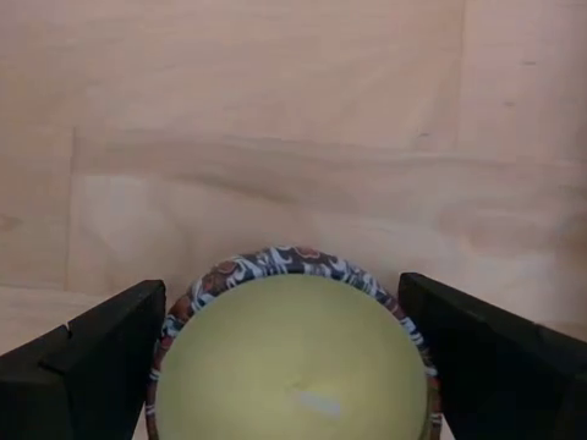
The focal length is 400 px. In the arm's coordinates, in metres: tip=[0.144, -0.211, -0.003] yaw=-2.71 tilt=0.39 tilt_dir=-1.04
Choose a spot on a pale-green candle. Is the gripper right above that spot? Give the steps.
Pale-green candle: pixel (292, 359)
Going straight down, the gripper lands at: (281, 288)
Offset right in the image ~ -0.001 m
Offset up in the image ~ -0.011 m
Image right, in the arm's axes = (cos(yaw), sin(yaw)) = (cos(-2.71), sin(-2.71)) = (-0.908, -0.418)
Image up, in the arm's axes = (-sin(yaw), cos(yaw)) = (0.418, -0.908)
Move = offset right * image right + offset up * image up = -0.001 * (-0.908, -0.418) + (-0.011) * (0.418, -0.908) = (-0.004, 0.010) m
Goal = tip + move = (0.144, -0.211) + (-0.004, 0.010) = (0.140, -0.201) m
Distance to move = sqrt((-0.004)**2 + 0.010**2) = 0.011 m
Lined up (within 0.02 m)? 0.011 < 0.02, so yes
